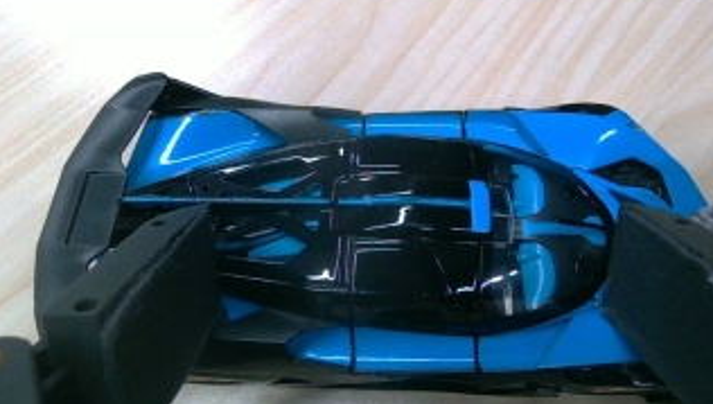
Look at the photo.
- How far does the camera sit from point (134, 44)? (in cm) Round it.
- 17 cm
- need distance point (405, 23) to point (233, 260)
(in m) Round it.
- 0.12 m
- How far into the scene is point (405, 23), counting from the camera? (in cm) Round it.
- 17 cm
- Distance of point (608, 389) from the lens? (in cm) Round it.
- 10 cm
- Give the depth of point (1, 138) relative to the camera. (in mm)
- 158 mm
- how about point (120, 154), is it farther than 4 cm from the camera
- yes
